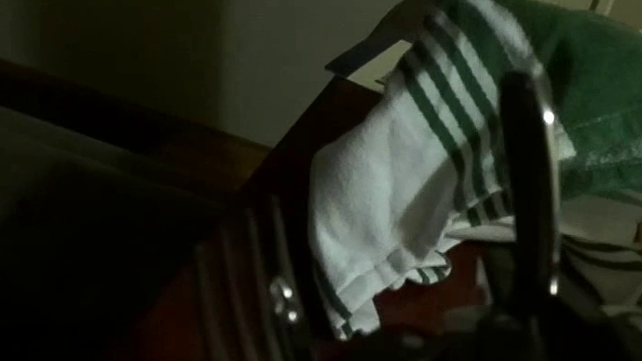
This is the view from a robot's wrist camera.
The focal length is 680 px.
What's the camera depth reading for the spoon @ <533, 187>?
133 mm

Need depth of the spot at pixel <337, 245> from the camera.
339 mm

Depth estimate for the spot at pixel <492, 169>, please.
319 mm

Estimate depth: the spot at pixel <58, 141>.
1004 mm

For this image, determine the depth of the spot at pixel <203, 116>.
2243 mm

